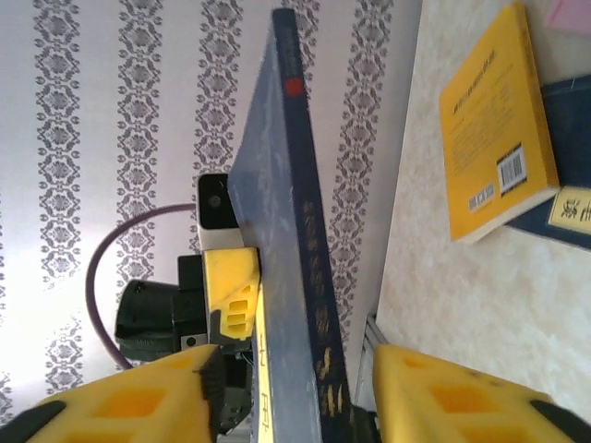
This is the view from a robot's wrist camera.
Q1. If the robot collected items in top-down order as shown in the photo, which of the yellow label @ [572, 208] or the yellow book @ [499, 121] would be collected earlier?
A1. The yellow book.

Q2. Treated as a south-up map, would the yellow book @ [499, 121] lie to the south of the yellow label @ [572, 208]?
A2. Yes.

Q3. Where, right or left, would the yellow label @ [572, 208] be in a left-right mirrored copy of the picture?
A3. Left.

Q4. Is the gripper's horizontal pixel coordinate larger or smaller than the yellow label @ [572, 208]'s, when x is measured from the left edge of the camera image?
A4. Smaller.

